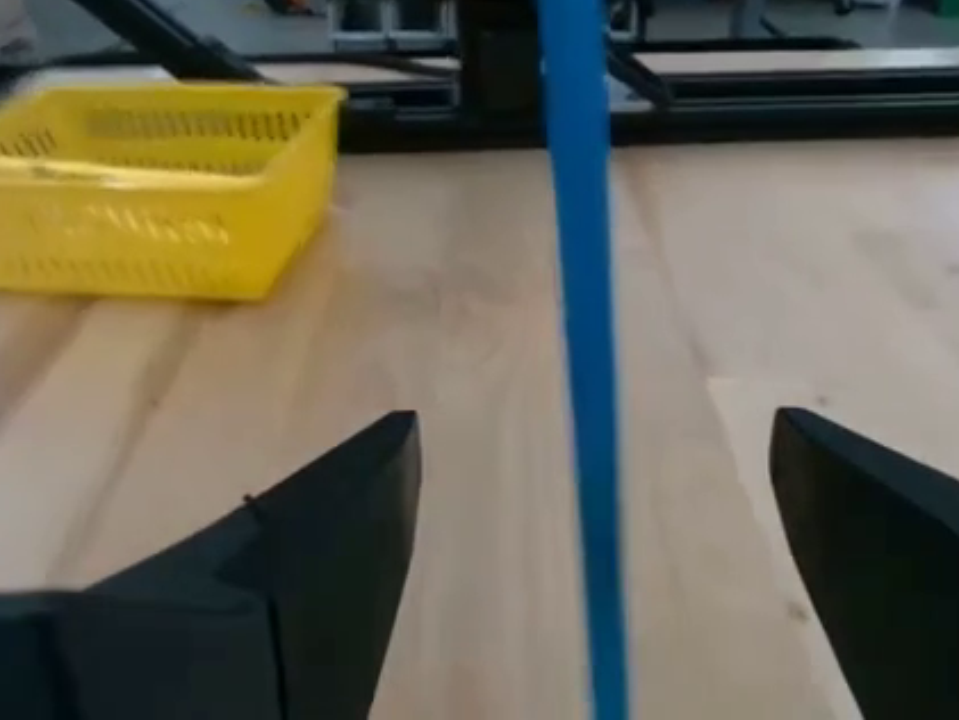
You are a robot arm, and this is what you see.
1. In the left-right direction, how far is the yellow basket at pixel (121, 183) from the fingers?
Roughly 15.8 centimetres to the left for the yellow basket at pixel (121, 183).
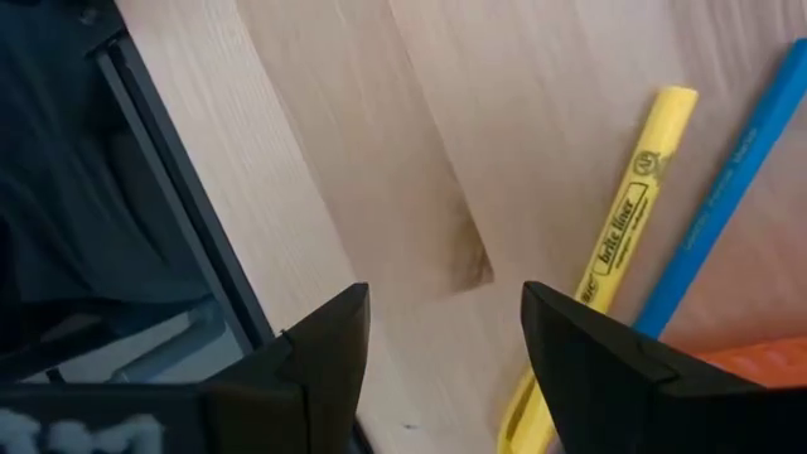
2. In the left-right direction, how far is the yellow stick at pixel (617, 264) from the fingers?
Roughly 5.0 centimetres to the right for the yellow stick at pixel (617, 264).
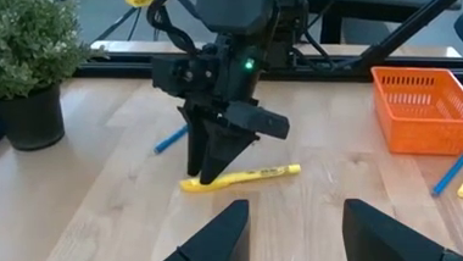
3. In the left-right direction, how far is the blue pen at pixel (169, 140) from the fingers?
Roughly 13.3 centimetres to the left for the blue pen at pixel (169, 140).
